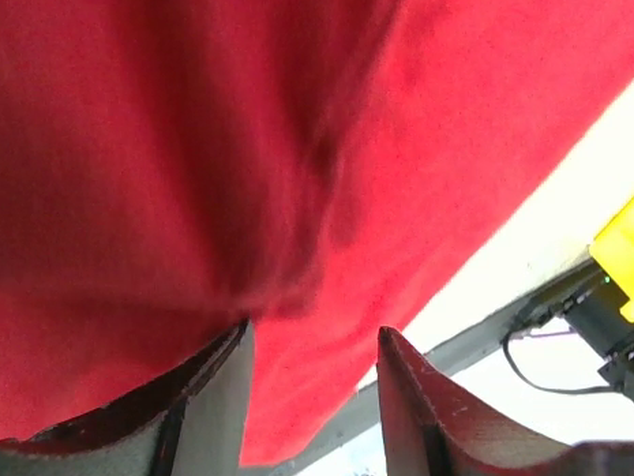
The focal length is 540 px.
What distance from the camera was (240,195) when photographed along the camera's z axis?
0.119 m

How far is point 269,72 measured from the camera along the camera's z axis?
100 mm

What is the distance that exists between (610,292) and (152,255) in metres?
0.460

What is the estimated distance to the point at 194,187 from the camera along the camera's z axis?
0.360ft

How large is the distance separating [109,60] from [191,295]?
6.6cm

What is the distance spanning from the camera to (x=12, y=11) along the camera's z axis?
0.223 ft

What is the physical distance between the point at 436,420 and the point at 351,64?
0.230ft

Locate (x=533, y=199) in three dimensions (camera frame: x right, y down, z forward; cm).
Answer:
(10.2, -1.8, 24.8)

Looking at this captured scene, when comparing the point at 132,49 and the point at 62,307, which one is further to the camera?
the point at 62,307

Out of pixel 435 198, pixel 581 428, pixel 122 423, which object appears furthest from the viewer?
pixel 581 428

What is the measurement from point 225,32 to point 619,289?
1.562 ft

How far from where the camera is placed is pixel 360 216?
0.149 metres

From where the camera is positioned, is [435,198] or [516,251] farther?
[516,251]

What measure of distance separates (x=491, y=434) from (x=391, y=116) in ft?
0.254

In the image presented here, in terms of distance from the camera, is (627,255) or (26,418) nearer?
(26,418)

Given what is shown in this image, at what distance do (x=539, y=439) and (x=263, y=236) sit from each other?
83 millimetres

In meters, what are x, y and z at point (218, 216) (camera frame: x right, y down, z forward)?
(-0.022, -0.005, 0.120)

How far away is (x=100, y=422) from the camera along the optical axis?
3.09 inches

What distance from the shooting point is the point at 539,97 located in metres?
0.152

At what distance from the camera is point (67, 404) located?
0.448 feet

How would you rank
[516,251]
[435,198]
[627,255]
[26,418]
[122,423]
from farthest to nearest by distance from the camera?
1. [627,255]
2. [516,251]
3. [435,198]
4. [26,418]
5. [122,423]

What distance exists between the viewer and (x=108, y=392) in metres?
0.142

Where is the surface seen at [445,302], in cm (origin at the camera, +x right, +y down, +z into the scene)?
(7.1, 3.6, 29.2)
